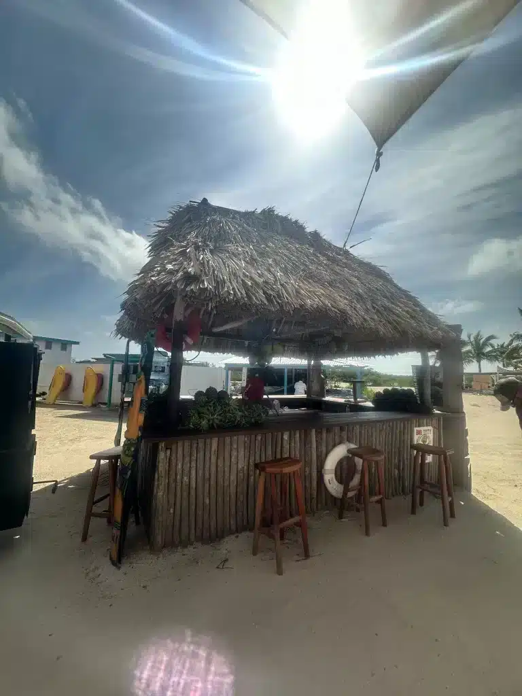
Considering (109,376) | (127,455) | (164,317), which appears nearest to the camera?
(127,455)

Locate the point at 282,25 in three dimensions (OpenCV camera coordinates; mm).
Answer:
(147, -2221, 2127)

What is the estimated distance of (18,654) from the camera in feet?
6.75

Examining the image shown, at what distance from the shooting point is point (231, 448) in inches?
145

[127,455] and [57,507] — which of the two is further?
[57,507]

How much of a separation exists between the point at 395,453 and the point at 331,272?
128 inches

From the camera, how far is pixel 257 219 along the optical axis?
5.77 metres

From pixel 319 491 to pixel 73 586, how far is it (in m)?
2.99

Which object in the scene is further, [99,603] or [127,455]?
[127,455]

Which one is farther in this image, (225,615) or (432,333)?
(432,333)

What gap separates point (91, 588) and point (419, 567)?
3.14m

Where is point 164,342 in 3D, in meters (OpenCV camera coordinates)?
(-1.41, -0.08, 4.49)

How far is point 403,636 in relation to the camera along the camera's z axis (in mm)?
2287

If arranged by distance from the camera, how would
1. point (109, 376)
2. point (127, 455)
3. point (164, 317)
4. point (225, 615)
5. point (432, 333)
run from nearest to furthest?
point (225, 615), point (127, 455), point (164, 317), point (432, 333), point (109, 376)

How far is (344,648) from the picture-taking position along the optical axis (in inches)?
85.7

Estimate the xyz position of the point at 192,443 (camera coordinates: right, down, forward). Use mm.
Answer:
(-773, 1070, 3461)

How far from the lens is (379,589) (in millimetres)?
2787

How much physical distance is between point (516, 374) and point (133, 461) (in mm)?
3837

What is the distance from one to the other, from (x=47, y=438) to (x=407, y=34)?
10.9m

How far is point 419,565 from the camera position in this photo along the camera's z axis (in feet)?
10.4

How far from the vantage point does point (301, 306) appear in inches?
159

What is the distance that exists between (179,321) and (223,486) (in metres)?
2.14

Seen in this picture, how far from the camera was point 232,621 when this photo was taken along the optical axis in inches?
94.1
